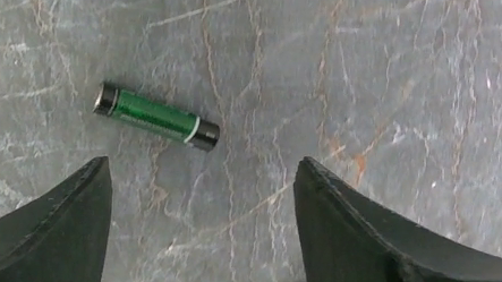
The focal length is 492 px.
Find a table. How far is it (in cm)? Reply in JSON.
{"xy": [467, 6], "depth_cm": 17.8}
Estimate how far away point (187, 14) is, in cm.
15.1
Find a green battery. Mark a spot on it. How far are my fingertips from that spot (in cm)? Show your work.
Where the fingertips would meet: at (202, 164), depth ~ 15.0 cm
Green battery: at (157, 117), depth ~ 15.7 cm
Forward = object depth - fingertip depth = 15.7 - 15.0 = 0.7 cm
Right of the fingertips ~ -1.4 cm
Down from the fingertips ~ -1.4 cm
Distance = sqrt(forward**2 + right**2 + down**2) = sqrt(0.7**2 + (-1.4)**2 + (-1.4)**2) = 2.1 cm
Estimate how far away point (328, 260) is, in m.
0.11
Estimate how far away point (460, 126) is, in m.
0.21
